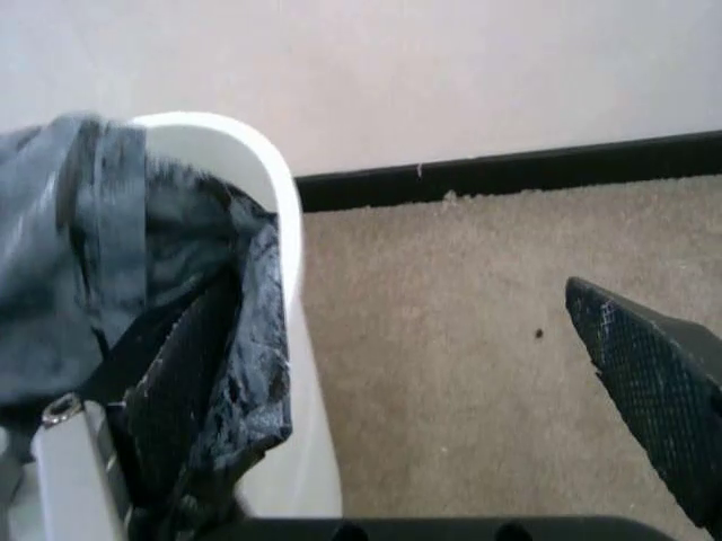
measured depth of point x=642, y=182: 54.2 cm
point x=636, y=30 ↔ point x=563, y=460 distance: 39.6 cm
foreground pick, point x=631, y=209 vs point x=636, y=30: point x=636, y=30
camera-to-point x=411, y=231 distance: 56.2 cm
depth at point x=563, y=460: 35.8 cm
spatial distance point x=320, y=41 to point x=631, y=209: 47.2 cm
